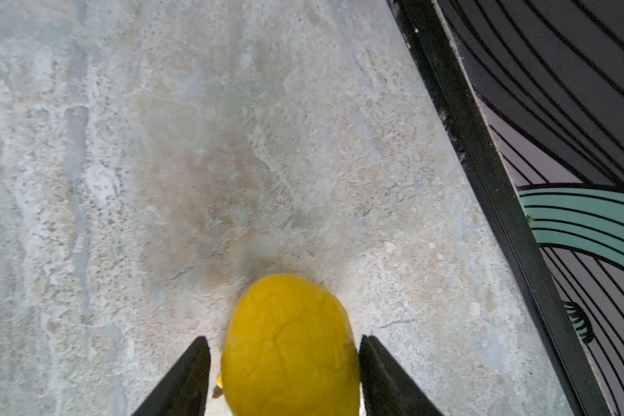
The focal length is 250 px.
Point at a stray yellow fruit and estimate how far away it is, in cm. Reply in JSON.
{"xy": [290, 361], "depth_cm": 7.3}
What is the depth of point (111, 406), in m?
0.112
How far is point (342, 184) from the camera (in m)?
0.126
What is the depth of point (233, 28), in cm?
12.0
